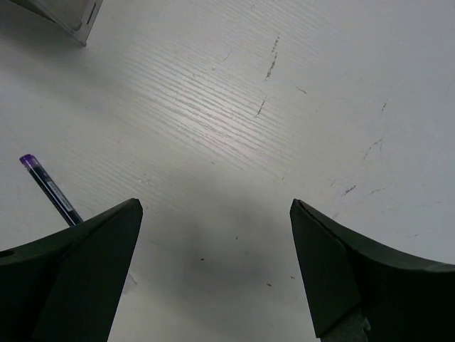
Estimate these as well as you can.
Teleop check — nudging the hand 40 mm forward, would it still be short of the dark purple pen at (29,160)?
yep
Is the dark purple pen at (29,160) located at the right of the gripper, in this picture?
nope
